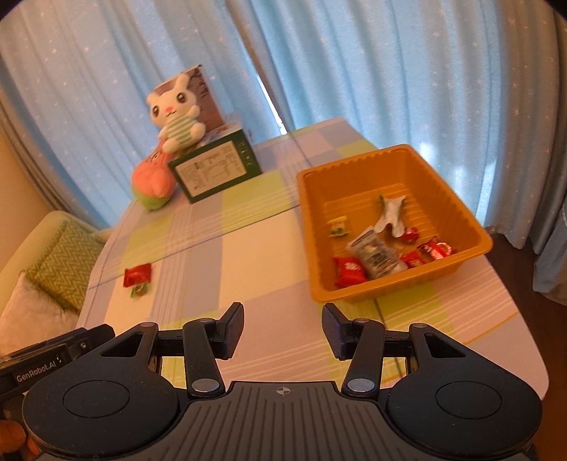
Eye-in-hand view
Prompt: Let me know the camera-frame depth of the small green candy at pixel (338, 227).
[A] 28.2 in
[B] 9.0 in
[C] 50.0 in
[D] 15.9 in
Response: [D] 15.9 in

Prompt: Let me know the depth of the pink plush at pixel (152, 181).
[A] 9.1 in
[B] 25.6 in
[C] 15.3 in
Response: [B] 25.6 in

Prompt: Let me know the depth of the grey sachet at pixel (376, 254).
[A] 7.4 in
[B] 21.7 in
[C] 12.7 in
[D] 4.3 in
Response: [C] 12.7 in

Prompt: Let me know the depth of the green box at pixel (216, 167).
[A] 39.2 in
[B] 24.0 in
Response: [B] 24.0 in

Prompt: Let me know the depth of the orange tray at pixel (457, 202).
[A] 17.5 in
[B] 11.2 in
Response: [B] 11.2 in

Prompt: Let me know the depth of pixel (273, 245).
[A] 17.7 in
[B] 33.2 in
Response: [A] 17.7 in

